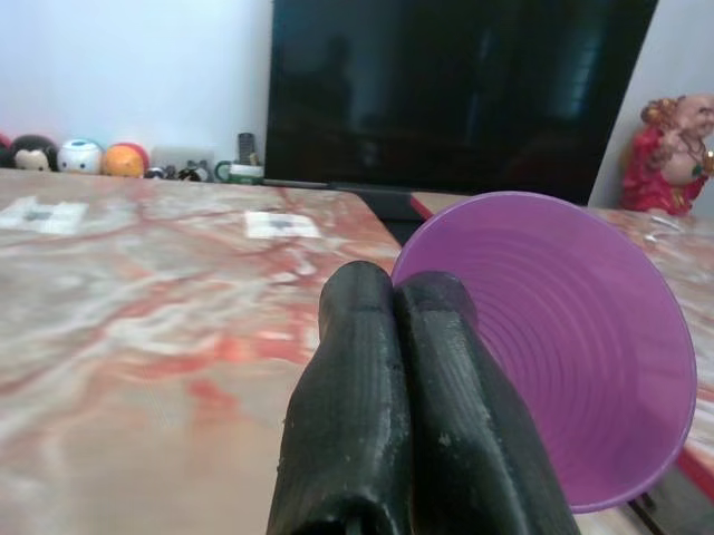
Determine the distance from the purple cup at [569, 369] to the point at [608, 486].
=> 3.7cm
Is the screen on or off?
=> The screen appears to be off, since it is dark and only shows reflections.
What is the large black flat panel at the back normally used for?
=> It looks like a TV screen, which is normally used for watching videos or shows.
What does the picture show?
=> A dark two-fingered gripper is next to a purple cup over a marbled surface, with a black screen, small round figures and a red-robed statue in the background.
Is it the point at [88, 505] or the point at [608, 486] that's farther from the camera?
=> the point at [88, 505]
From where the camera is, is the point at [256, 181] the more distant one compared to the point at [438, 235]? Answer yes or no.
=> yes
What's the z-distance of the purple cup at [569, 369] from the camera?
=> 13.9cm
